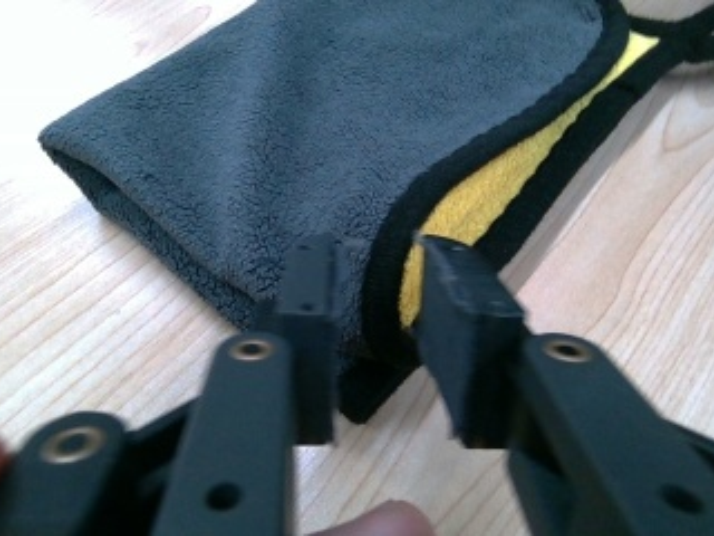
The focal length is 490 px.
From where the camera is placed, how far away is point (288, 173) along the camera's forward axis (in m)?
0.15

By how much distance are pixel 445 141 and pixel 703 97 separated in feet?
0.37

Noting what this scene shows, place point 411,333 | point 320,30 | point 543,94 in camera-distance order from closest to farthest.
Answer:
point 411,333, point 543,94, point 320,30

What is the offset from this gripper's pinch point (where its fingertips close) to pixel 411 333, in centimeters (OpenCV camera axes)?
(1.0, 0.8, 0.4)

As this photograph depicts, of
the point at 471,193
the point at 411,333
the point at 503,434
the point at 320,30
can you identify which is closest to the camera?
the point at 503,434

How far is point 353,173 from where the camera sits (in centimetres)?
14.6

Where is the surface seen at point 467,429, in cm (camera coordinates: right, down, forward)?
(1.8, 2.7, 8.1)

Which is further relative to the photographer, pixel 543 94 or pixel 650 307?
pixel 543 94

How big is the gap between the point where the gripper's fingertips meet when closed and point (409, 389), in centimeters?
2.8

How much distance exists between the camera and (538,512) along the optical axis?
0.214 ft

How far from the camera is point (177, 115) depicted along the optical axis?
0.527 ft

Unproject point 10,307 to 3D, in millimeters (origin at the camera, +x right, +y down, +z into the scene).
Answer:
(-115, 13, 153)

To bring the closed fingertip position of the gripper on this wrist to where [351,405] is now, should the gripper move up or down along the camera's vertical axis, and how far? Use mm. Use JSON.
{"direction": "down", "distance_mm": 26}

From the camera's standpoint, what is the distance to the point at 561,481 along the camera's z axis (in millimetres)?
66

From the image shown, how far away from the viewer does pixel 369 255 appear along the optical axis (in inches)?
4.49

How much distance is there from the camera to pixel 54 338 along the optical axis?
146 mm

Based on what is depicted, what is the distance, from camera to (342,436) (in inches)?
4.86

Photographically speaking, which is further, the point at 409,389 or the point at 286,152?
the point at 286,152

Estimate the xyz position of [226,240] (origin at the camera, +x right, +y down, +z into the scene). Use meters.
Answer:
(-0.034, -0.007, 0.125)

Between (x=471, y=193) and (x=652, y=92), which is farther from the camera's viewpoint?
(x=652, y=92)

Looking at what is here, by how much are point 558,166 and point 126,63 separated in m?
0.20

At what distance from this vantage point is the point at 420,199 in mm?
120

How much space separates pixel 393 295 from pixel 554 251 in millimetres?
74

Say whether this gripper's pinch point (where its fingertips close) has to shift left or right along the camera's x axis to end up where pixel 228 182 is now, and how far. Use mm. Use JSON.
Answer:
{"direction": "left", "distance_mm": 41}

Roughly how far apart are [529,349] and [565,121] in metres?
0.12

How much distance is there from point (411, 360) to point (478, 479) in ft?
0.12

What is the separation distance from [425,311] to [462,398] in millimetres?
22
